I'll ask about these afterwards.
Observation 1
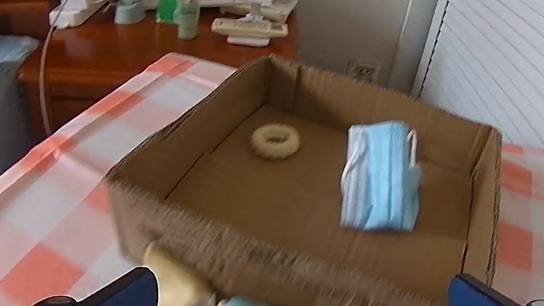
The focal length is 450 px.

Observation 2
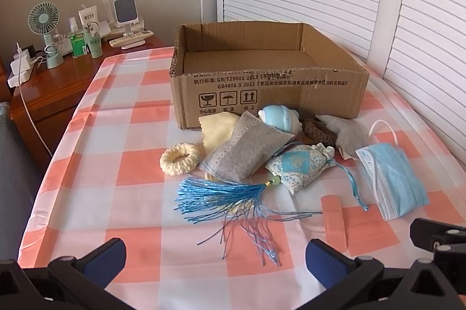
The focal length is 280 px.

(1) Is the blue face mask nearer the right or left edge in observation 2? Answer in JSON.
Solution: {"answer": "right"}
